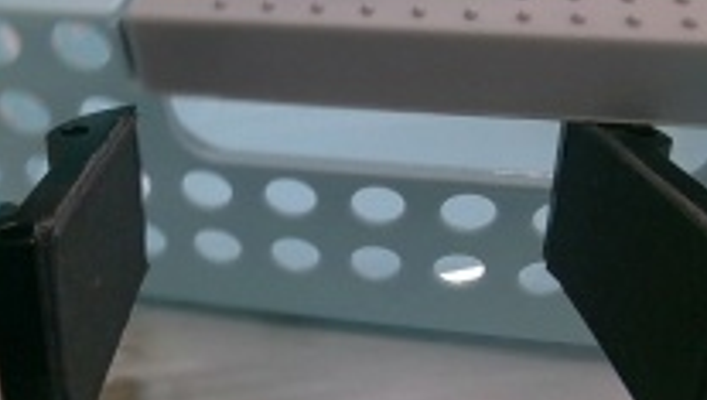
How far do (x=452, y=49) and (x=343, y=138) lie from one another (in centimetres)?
11.6

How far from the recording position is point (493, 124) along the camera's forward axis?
0.22 metres

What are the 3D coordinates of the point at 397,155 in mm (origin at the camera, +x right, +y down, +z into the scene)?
(12, -12, 206)

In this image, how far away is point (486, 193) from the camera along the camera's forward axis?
128 millimetres

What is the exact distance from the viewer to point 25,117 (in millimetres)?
130

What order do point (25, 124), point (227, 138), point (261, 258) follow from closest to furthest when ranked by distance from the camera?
point (25, 124) → point (261, 258) → point (227, 138)

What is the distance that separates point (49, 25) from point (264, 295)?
8.1 centimetres

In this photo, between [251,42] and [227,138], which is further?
[227,138]

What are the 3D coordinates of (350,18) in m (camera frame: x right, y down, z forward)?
(-0.001, -0.024, 0.097)

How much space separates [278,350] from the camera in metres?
0.16

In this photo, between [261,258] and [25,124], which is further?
[261,258]

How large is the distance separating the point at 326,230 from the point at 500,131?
0.09 metres

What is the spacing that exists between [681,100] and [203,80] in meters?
0.07

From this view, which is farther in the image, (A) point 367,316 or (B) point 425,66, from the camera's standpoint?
(A) point 367,316

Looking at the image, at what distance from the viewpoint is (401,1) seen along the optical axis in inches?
3.90

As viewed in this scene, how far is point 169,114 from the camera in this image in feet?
0.40

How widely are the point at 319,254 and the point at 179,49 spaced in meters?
0.06

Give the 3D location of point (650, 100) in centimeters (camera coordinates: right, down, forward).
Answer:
(3.9, -1.3, 10.1)

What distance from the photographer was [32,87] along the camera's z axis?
121 millimetres

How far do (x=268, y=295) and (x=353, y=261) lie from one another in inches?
0.88

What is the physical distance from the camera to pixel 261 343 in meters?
0.16

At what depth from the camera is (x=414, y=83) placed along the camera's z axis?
102mm

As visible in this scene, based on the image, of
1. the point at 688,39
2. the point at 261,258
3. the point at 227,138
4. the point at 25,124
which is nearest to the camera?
the point at 688,39
